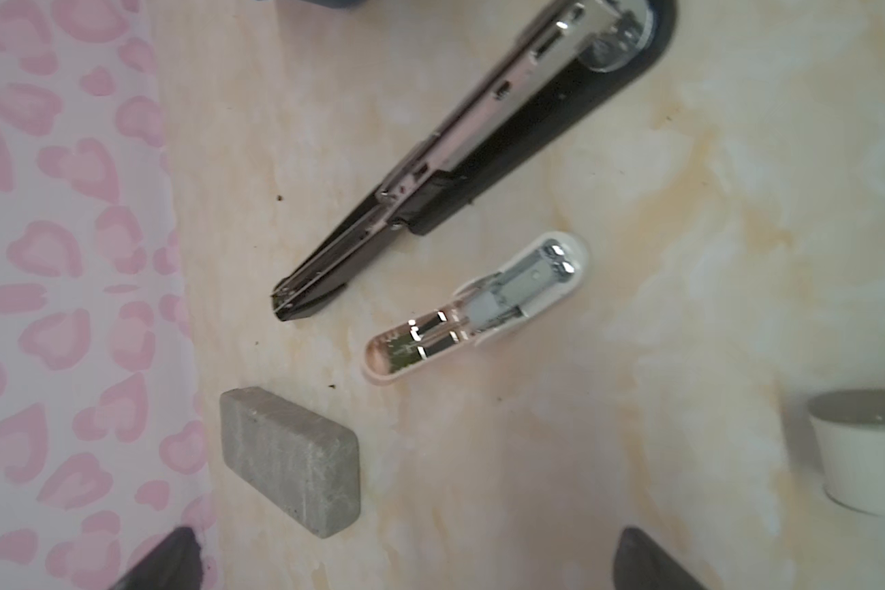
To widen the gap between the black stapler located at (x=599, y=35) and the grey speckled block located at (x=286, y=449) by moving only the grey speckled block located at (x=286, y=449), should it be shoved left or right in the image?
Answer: left
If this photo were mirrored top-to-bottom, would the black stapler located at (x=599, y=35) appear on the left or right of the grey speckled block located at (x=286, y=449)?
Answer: right
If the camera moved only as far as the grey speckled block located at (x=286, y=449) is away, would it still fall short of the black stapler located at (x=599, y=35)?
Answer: no
